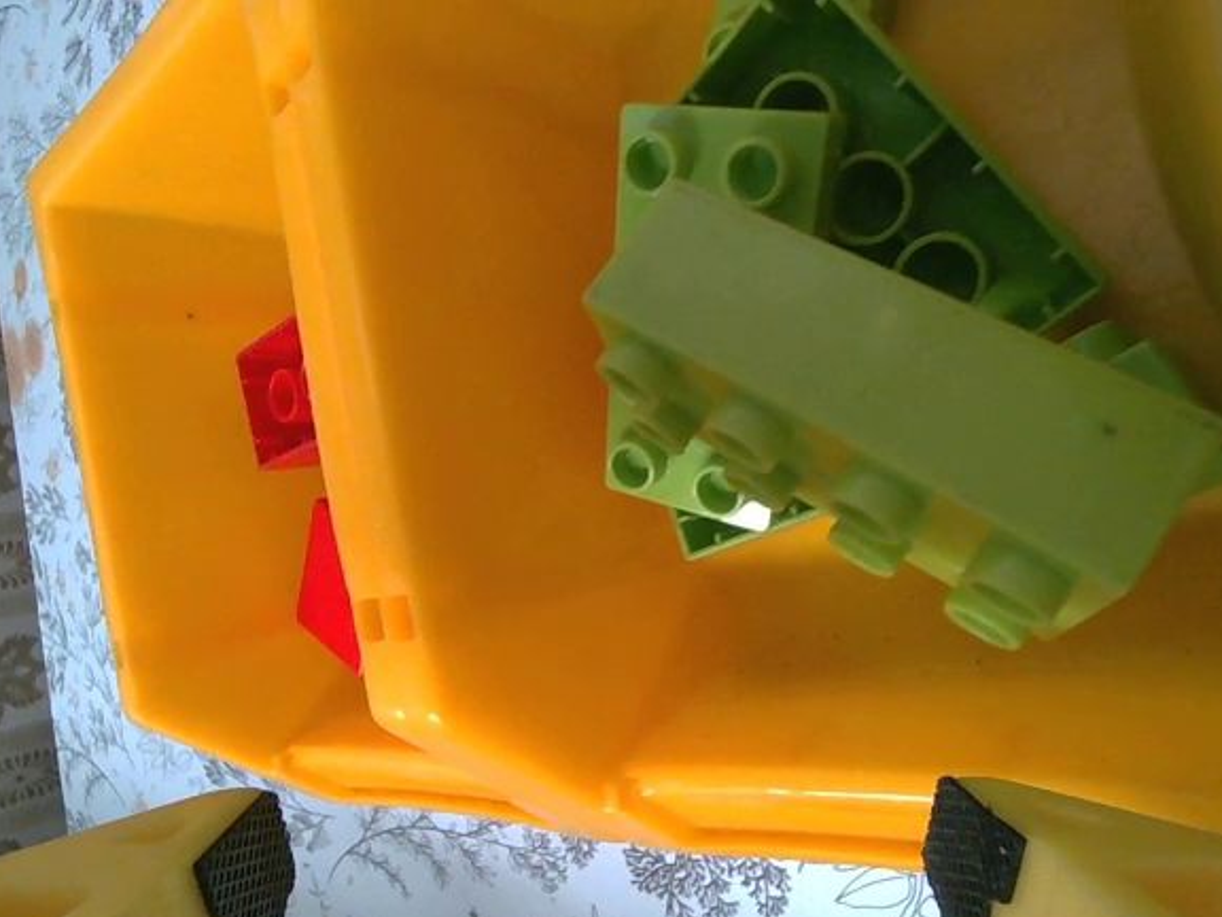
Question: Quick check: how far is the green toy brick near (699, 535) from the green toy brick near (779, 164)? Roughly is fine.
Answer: 65 mm

